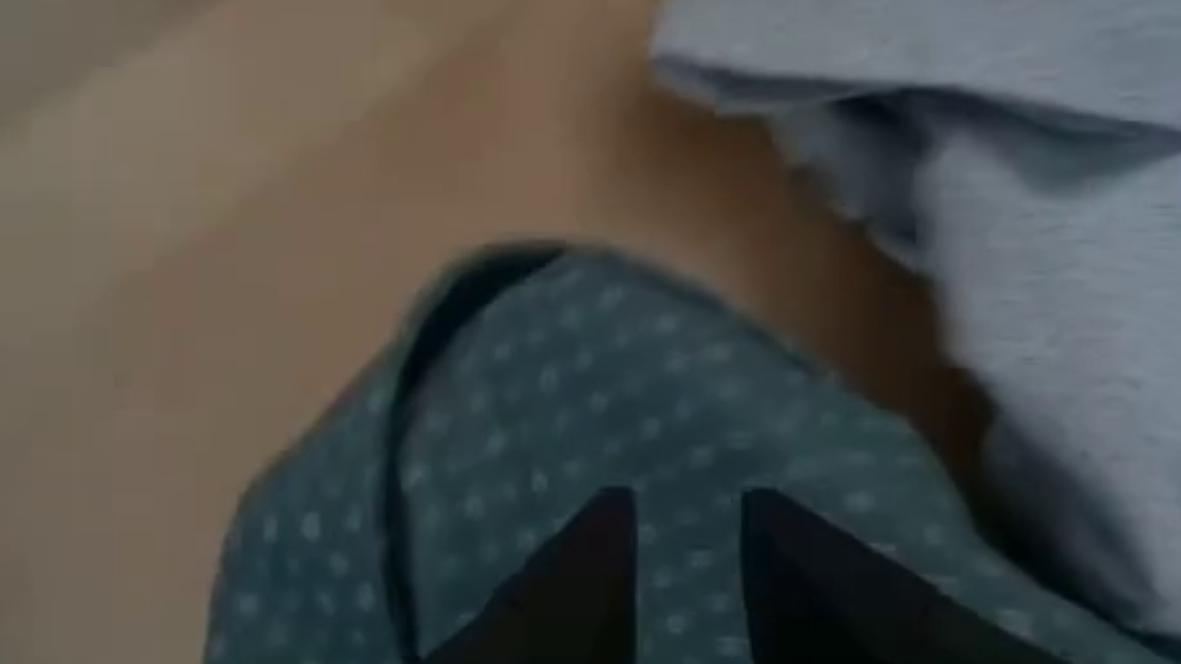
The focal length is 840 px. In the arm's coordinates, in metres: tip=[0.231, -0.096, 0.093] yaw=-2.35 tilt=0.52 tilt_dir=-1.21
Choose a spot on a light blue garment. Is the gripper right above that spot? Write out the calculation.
Light blue garment: pixel (1102, 99)
Going straight down, the gripper lands at: (566, 513)
Gap right in the picture ≈ 0.082 m
Gap up in the picture ≈ 0.074 m
Picture right, in the arm's axes = (cos(yaw), sin(yaw)) = (cos(-2.35), sin(-2.35)) = (-0.703, -0.711)
Picture up, in the arm's axes = (-sin(yaw), cos(yaw)) = (0.711, -0.703)
Move = gap right × picture right + gap up × picture up = 0.082 × (-0.703, -0.711) + 0.074 × (0.711, -0.703) = (-0.005, -0.110) m
Goal = tip + move = (0.231, -0.096) + (-0.005, -0.110) = (0.226, -0.206) m
Distance to move = √((-0.005)² + (-0.110)²) = 0.110 m
Lined up (within 0.02 m)? 0.110 ≥ 0.02, so no
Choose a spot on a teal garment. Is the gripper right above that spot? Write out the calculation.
Teal garment: pixel (569, 379)
Going straight down, the gripper lands at: (566, 513)
Gap right in the picture ≈ -0.010 m
Gap up in the picture ≈ 0.024 m
Picture right, in the arm's axes = (cos(yaw), sin(yaw)) = (cos(-2.35), sin(-2.35)) = (-0.703, -0.711)
Picture up, in the arm's axes = (-sin(yaw), cos(yaw)) = (0.711, -0.703)
Move = gap right × picture right + gap up × picture up = -0.010 × (-0.703, -0.711) + 0.024 × (0.711, -0.703) = (0.024, -0.010) m
Goal = tip + move = (0.231, -0.096) + (0.024, -0.010) = (0.255, -0.106) m
Distance to move = √(0.024² + (-0.010)²) = 0.026 m
Lined up (within 0.02 m)? 0.026 ≥ 0.02, so no
